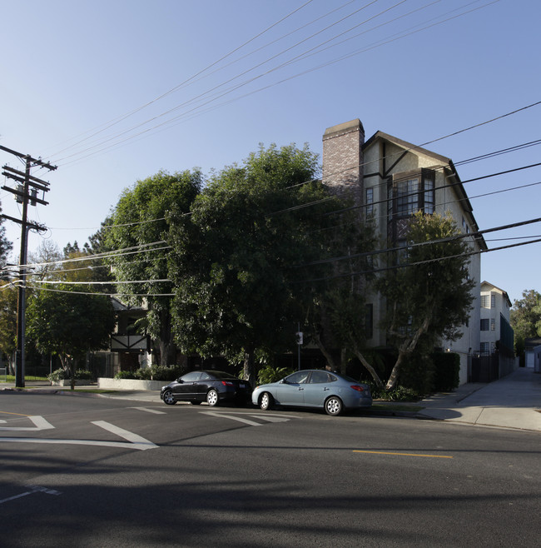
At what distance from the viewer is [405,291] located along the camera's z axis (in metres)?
18.2

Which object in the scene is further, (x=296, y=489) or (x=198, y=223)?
(x=198, y=223)

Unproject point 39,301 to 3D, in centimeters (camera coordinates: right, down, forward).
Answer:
(-1548, 181, 3253)

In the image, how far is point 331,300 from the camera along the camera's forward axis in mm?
20516

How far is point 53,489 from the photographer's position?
21.2 ft

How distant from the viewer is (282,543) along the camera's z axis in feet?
15.2

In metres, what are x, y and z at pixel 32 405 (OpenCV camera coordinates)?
(-8.90, 4.89, 18.11)

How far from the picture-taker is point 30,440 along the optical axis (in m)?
10.1

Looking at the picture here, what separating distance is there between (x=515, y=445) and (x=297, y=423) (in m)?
5.17

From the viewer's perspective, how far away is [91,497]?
6086 mm

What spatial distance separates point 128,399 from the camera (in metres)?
22.3

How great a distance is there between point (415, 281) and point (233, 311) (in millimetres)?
6951

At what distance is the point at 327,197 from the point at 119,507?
58.2 ft

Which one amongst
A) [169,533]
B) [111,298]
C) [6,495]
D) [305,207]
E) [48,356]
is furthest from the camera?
[48,356]

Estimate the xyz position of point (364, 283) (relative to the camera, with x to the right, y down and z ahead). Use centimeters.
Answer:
(467, 47, 2400)

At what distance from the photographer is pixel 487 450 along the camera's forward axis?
8938 mm

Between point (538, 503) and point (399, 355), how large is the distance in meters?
14.0

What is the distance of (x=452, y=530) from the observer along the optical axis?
4918 millimetres

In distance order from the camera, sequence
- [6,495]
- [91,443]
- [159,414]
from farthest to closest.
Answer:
1. [159,414]
2. [91,443]
3. [6,495]

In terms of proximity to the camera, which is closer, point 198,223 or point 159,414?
point 159,414

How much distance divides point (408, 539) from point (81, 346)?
32190 mm

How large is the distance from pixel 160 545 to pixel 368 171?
74.9 feet
